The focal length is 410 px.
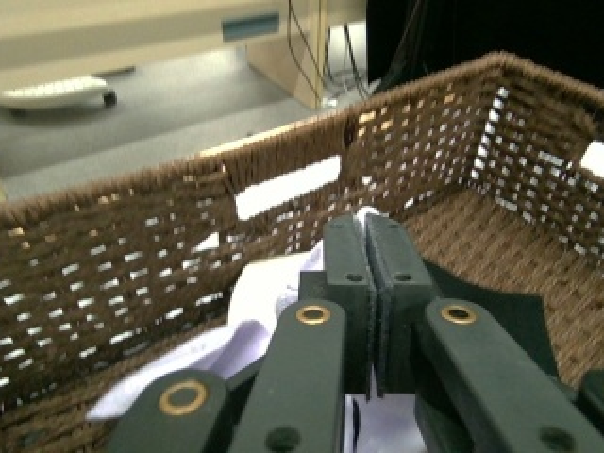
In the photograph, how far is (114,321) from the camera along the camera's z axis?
23.2 centimetres

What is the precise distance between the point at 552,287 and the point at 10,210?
323mm

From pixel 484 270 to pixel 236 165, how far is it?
0.20 meters

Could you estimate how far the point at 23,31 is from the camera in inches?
43.38

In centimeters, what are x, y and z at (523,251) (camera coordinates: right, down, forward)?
(17.1, 2.0, 30.8)

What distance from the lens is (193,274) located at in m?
0.24

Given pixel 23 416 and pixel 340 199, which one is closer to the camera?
pixel 23 416

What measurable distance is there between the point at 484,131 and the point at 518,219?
79 mm

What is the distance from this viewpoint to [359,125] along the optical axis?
0.841ft

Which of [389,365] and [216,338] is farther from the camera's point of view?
[216,338]

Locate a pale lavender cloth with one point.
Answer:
(248,312)

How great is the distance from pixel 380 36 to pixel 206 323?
143.2cm

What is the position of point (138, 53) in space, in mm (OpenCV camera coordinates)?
(-501, -532, 1275)

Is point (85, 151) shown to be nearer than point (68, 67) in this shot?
No

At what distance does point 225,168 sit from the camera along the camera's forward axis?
8.58 inches

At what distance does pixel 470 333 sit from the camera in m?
0.07

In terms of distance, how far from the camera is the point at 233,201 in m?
0.23

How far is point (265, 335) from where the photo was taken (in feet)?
0.75
